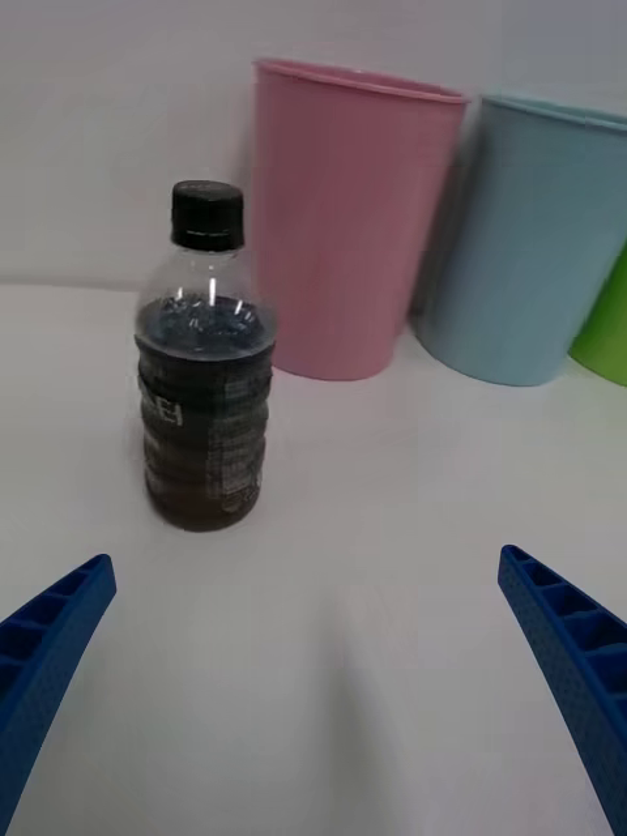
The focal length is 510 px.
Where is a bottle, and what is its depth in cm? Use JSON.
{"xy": [204, 366], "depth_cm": 23.1}
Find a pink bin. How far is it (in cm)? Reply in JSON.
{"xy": [349, 216], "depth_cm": 36.9}
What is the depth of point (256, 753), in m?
0.203
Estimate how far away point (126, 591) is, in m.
0.259
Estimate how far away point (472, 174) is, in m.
0.440
